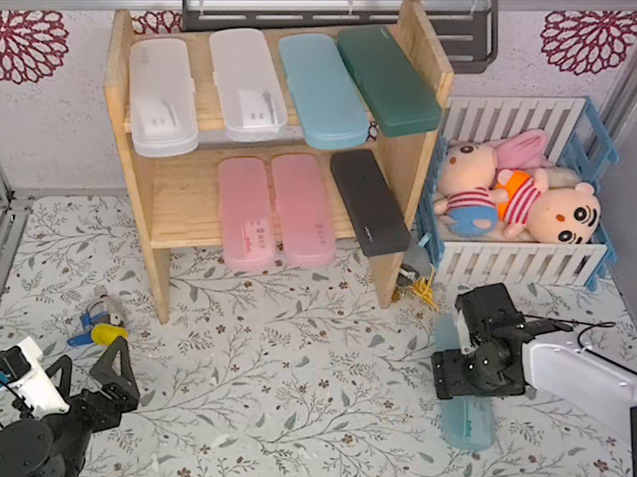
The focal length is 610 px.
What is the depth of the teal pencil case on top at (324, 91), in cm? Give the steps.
True span: about 8.0 cm
Opposite edges: (294, 98), (355, 84)
Span in the image = sqrt((355 - 294)^2 + (98 - 84)^2) = 63 px
Depth = focal length * true span / span in the image = 610 * 8.0 / 63 = 77.5 cm
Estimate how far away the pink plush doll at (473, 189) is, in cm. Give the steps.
True span: about 16.9 cm
Opposite edges: (473, 142), (473, 236)
Span in the image = 236 - 142 = 94 px
Depth = focal length * true span / span in the image = 610 * 16.9 / 94 = 109.7 cm
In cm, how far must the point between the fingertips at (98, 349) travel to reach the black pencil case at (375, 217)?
43.1
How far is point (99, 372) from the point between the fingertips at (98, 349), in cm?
10.2
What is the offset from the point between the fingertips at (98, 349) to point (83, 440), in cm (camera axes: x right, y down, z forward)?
1.0, 8.3, -9.7
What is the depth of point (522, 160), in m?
1.146
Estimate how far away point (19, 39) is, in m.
1.021
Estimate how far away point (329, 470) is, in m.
0.880
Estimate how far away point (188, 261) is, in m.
1.133
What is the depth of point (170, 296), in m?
1.082
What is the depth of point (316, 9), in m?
0.954
